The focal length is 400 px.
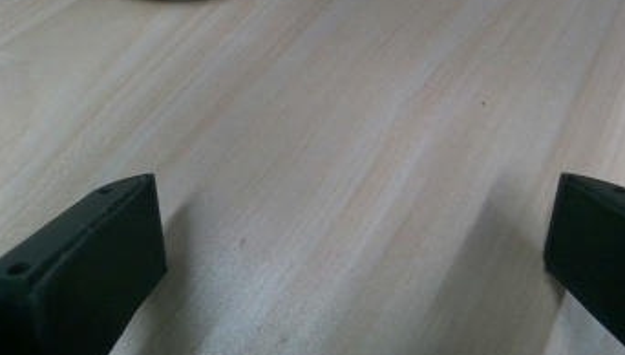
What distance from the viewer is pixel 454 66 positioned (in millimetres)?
129

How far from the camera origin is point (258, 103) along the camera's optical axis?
123mm

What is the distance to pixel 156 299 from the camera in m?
0.098

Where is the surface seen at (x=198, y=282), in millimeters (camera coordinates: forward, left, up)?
(100, 29, -26)

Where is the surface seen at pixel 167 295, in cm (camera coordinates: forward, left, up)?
(9.9, 3.6, -2.9)

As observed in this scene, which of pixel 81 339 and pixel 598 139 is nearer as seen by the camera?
pixel 81 339

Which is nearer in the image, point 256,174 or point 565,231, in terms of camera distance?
point 565,231

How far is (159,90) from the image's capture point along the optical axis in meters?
0.125

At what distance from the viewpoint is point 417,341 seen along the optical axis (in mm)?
95

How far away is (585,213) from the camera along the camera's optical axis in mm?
72

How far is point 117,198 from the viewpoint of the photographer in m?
0.073

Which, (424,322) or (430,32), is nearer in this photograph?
(424,322)

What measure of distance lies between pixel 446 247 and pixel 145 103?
0.098m

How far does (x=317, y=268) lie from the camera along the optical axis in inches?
4.00

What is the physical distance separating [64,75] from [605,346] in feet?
0.557

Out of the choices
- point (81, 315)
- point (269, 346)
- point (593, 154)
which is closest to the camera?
point (81, 315)

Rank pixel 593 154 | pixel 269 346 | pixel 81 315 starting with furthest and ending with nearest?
pixel 593 154
pixel 269 346
pixel 81 315

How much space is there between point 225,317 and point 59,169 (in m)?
0.065

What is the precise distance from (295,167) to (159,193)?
0.038 metres

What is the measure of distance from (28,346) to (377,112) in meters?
0.099

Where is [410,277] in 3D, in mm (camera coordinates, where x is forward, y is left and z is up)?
(101, -25, -25)

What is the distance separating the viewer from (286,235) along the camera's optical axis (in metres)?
0.105

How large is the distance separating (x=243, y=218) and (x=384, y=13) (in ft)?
0.289
